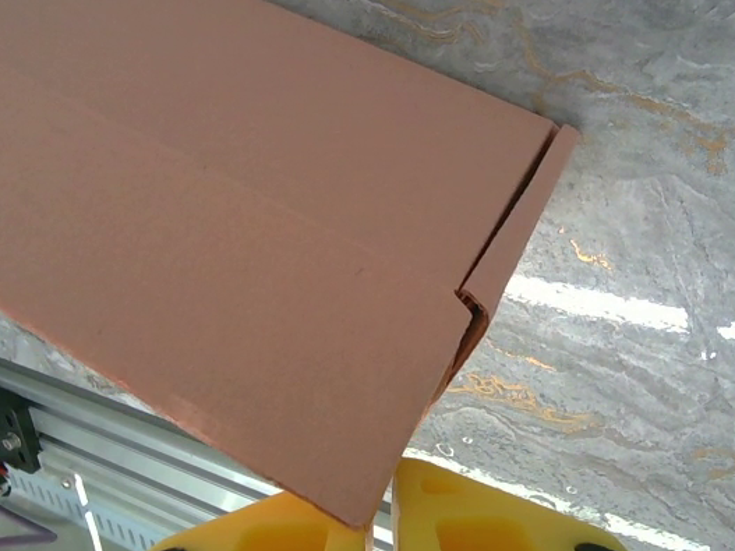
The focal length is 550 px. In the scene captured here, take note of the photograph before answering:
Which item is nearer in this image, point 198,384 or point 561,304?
point 198,384

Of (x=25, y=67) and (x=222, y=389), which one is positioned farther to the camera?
(x=25, y=67)

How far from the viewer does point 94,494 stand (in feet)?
1.335

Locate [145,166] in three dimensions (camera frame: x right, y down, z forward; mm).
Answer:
(-43, -21, 105)

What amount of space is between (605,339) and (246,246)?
14.5 centimetres

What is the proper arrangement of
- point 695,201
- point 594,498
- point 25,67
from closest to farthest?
point 25,67 → point 695,201 → point 594,498

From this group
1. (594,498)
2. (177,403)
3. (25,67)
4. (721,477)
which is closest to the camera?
(177,403)

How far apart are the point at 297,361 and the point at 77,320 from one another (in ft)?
0.111

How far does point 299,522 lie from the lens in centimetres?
7.1

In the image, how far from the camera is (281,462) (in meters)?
0.072

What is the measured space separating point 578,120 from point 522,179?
0.162 feet

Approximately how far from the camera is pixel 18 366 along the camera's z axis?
392 millimetres

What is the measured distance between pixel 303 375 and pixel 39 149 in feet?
0.222

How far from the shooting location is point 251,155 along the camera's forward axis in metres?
0.116

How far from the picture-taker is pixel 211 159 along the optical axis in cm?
11.1

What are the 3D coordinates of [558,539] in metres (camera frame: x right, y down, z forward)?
(0.023, 0.031, 0.064)

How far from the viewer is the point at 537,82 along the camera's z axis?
0.169 m

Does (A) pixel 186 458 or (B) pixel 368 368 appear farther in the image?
(A) pixel 186 458

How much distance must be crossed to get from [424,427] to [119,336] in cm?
18.3

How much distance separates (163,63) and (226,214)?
0.194 feet

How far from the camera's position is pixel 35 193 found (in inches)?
3.76

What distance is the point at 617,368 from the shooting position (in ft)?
0.634

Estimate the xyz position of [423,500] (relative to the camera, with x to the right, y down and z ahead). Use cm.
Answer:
(0.8, 3.1, 7.5)
